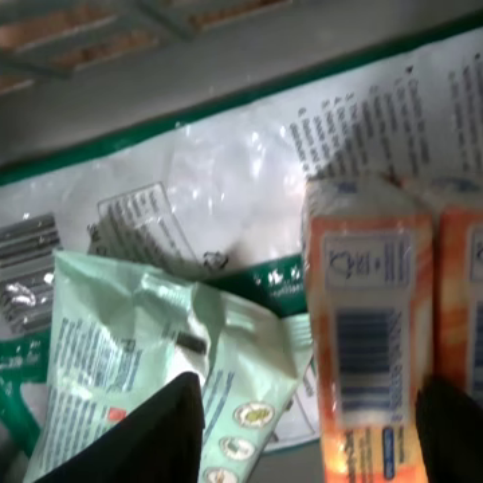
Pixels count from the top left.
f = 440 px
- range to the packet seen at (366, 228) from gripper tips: 4.0 centimetres.
